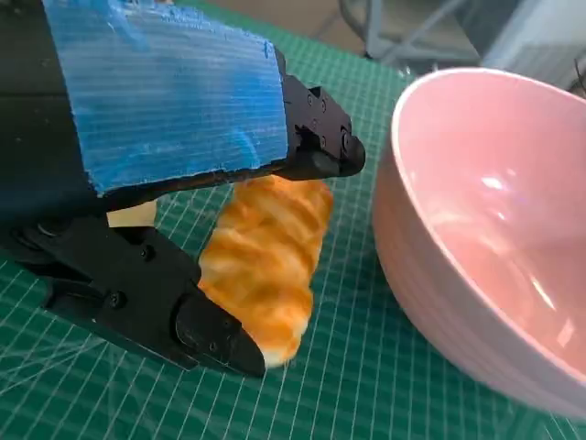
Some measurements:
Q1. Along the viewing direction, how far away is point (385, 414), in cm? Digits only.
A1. 18.3

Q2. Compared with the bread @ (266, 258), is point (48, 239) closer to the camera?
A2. Yes.

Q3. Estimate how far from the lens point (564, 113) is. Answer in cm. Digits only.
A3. 23.5

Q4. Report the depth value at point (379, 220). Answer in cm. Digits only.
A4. 17.8

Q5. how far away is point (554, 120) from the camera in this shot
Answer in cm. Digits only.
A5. 23.7

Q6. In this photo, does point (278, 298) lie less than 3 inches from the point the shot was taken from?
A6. No.

